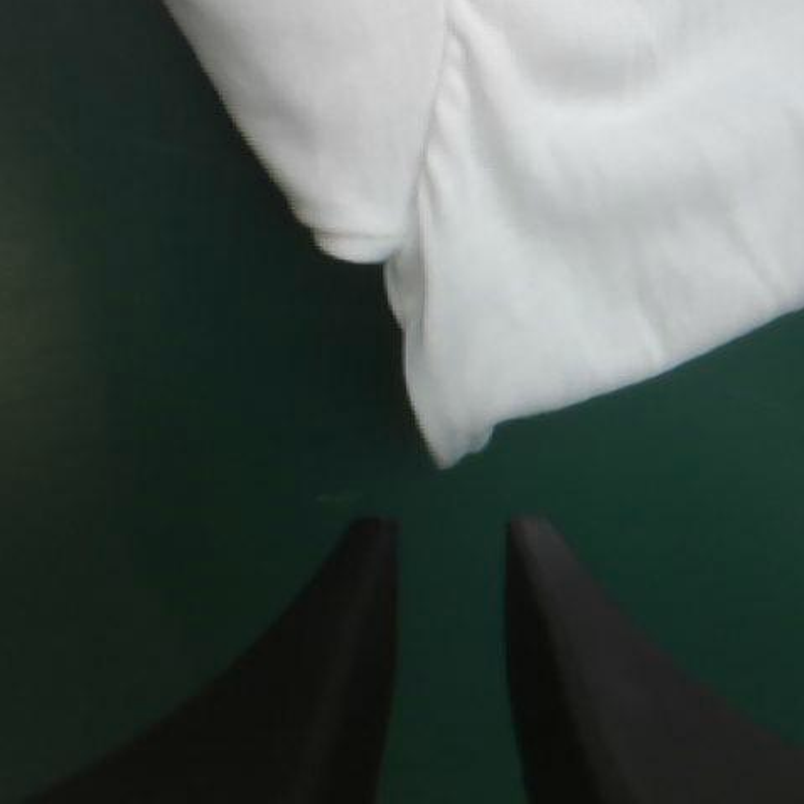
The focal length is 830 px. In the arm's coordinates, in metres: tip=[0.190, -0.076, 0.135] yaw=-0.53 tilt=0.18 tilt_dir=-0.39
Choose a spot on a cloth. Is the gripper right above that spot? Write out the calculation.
Cloth: at (597, 184)
Spot straight below the gripper: (405, 414)
Gap right in the picture ≈ 0.033 m
Gap up in the picture ≈ 0.049 m
Picture right, in the arm's axes = (cos(yaw), sin(yaw)) = (cos(-0.53), sin(-0.53)) = (0.863, -0.506)
Picture up, in the arm's axes = (-sin(yaw), cos(yaw)) = (0.506, 0.863)
Move = gap right × picture right + gap up × picture up = 0.033 × (0.863, -0.506) + 0.049 × (0.506, 0.863) = (0.053, 0.026) m
New position = tip + move = (0.190, -0.076) + (0.053, 0.026) = (0.243, -0.050) m
Length of the move = √(0.053² + 0.026²) = 0.059 m
Lined up (within 0.02 m)? 0.059 ≥ 0.02, so no
